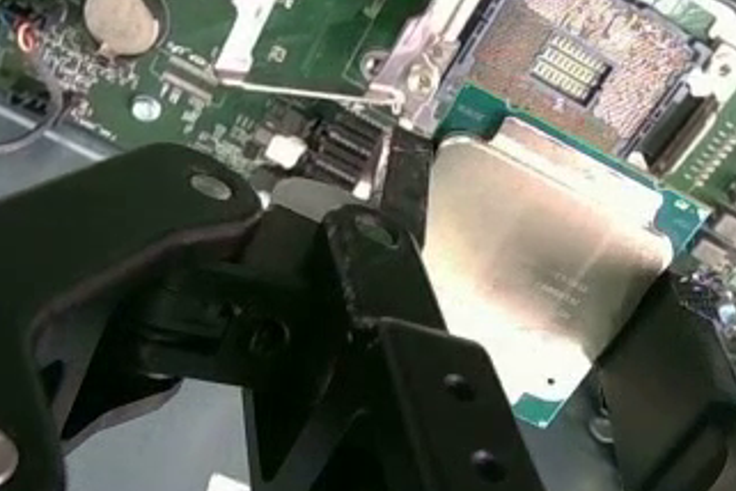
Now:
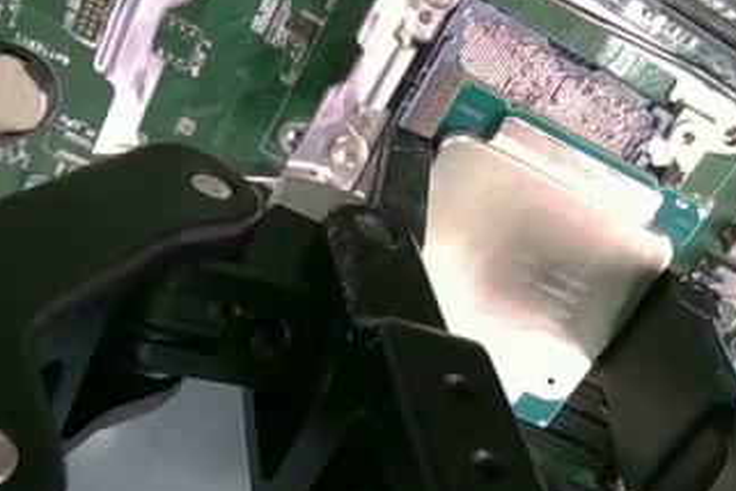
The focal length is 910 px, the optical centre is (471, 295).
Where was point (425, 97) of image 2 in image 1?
[491, 31]
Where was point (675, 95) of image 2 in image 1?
[713, 32]
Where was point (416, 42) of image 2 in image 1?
out of view
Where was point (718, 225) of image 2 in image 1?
out of view
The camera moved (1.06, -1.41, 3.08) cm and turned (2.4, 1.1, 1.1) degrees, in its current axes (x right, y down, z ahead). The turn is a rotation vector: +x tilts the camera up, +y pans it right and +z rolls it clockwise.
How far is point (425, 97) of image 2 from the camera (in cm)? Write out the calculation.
Same point in image 1: (491, 31)
Lens distortion: small
Corrected for the turn = (491, 31) rotated by (-2.4, -1.1, -1.1) degrees = (469, 72)
Parallax in x = 469 - 425 = 44 px
Pixels from centre = 469 - 471 = -2 px
Depth = (focal length * move right - pixels from centre * move ahead) / parallax = (910 * 1.06 - (-2) * 3.08) / 44 = (964.6 - (-6.16)) / 44 = 970.76 / 44 = 22.1 cm
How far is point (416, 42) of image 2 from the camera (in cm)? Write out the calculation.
Same point in image 1: out of view, so can't triangulate
Estimated depth: about 21.1 cm
